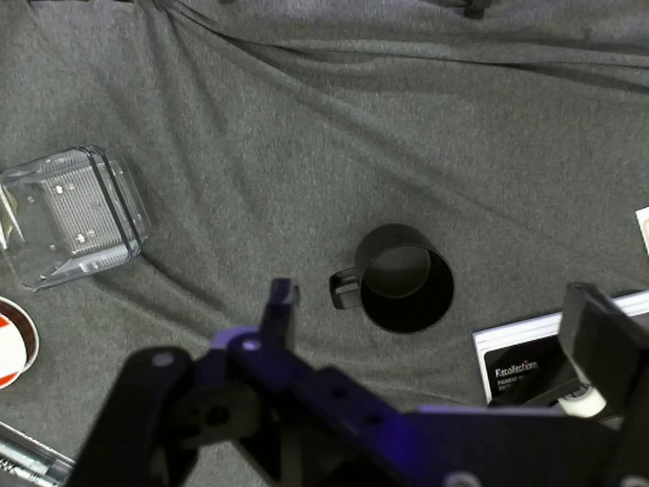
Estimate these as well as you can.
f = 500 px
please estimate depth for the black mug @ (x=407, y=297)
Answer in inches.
It's 19.6in away.

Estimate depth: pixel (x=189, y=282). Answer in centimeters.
Depth: 53.4cm.

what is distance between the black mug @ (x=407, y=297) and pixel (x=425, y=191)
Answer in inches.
My estimate is 4.3in.

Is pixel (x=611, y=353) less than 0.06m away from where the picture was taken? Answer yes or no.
no

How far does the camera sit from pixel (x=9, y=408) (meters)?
0.571m or so.

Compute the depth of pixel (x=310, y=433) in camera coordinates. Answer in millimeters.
90mm or so.

